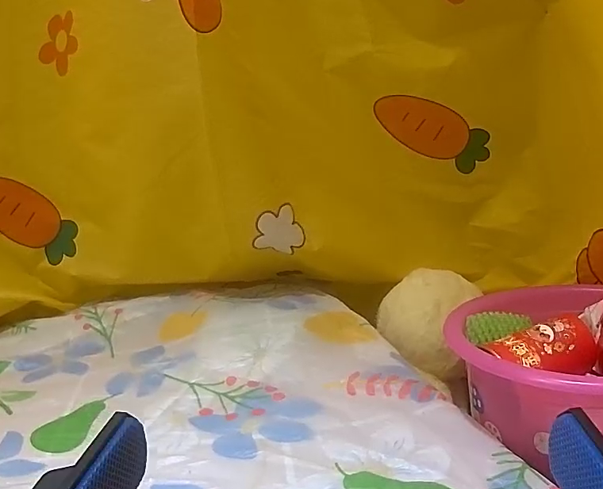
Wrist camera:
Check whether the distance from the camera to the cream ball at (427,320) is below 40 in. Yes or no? Yes.
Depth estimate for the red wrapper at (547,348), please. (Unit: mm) 310 mm.
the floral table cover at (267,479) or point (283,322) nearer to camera The floral table cover at (267,479).
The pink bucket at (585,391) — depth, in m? 0.242 m.
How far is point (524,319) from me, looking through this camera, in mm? 381 mm.
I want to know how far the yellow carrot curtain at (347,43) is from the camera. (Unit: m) 0.611 m.
